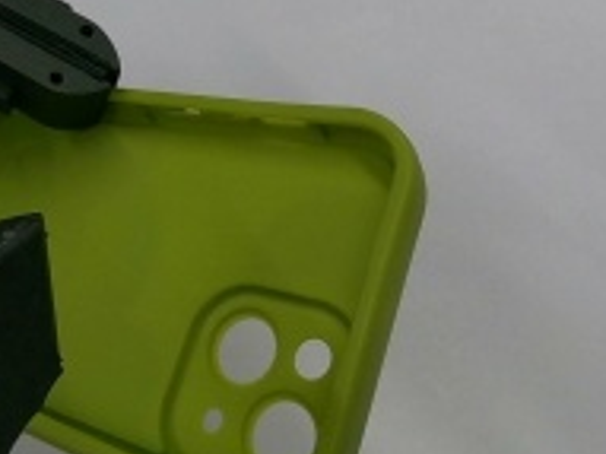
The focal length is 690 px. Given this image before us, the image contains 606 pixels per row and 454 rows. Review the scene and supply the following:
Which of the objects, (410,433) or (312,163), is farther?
(410,433)

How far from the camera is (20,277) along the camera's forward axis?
0.272ft

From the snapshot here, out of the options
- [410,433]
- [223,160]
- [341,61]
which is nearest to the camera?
[223,160]

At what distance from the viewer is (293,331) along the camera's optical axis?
127 millimetres

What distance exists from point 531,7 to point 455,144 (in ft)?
0.317

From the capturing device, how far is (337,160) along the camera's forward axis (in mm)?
135

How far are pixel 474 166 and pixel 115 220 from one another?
16.9 centimetres

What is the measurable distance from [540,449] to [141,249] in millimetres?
143

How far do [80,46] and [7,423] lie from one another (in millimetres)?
98

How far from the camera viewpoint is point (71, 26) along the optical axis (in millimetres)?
154

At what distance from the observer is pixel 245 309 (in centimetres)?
13.3

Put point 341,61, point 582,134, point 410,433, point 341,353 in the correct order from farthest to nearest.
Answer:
1. point 341,61
2. point 582,134
3. point 410,433
4. point 341,353

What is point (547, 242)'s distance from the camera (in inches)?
10.10

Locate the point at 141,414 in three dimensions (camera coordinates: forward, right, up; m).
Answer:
(0.133, -0.031, -0.036)

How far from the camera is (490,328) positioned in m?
0.240

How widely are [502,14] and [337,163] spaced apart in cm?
23.2

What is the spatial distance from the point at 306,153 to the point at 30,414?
0.242 feet

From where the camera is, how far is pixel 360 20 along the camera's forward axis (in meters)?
0.334

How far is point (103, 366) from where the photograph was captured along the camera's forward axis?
0.463 feet

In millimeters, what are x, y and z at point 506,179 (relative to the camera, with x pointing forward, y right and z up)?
(275, 81, 19)

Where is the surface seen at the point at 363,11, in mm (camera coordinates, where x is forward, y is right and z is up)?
(338, 30, 107)

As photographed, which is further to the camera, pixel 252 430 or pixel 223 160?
pixel 223 160
